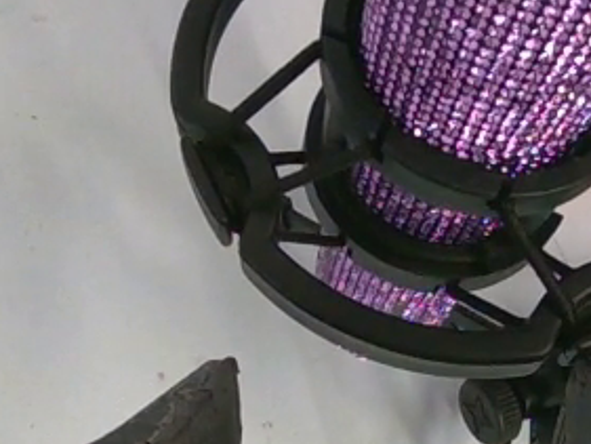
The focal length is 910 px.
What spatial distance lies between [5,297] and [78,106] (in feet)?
0.229

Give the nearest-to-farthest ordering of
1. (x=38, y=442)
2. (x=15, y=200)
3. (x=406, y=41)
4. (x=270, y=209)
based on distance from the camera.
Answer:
(x=406, y=41)
(x=270, y=209)
(x=38, y=442)
(x=15, y=200)

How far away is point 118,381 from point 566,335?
0.191 meters

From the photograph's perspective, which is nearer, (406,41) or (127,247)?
(406,41)

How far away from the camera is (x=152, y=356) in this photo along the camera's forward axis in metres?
0.300

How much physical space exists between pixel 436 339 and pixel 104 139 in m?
0.209

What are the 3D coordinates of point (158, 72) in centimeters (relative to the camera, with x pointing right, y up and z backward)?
(-4.7, 5.2, -33.1)

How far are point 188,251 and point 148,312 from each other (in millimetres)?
25

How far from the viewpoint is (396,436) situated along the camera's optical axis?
30.7 centimetres

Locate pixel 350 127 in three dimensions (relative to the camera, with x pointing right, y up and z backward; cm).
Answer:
(0.8, 1.4, -13.4)

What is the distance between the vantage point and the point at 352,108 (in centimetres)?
13.2

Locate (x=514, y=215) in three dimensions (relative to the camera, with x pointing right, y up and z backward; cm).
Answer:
(3.3, 0.1, -13.3)

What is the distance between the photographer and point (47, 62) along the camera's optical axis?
0.324 m

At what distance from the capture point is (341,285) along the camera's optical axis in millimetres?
160

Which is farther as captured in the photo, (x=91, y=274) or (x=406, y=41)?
(x=91, y=274)

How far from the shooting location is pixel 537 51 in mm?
108

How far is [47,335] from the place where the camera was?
0.295 meters

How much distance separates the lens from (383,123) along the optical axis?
13.0 cm

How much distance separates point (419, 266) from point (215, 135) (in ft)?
0.127

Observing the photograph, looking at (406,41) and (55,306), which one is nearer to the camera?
(406,41)

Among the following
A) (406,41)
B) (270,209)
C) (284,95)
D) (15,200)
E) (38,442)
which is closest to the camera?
(406,41)

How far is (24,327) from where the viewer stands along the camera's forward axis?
29.5cm

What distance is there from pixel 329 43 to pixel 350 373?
7.57 inches
